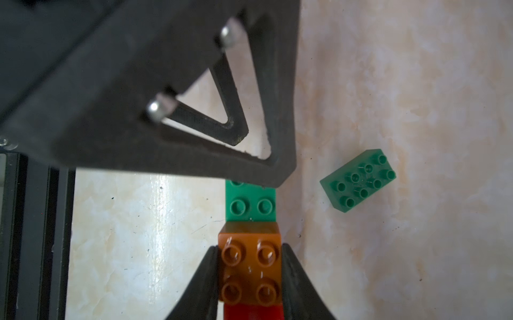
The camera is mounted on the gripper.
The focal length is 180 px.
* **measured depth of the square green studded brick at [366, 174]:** 17.5 cm
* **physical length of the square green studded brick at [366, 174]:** 6.6 cm
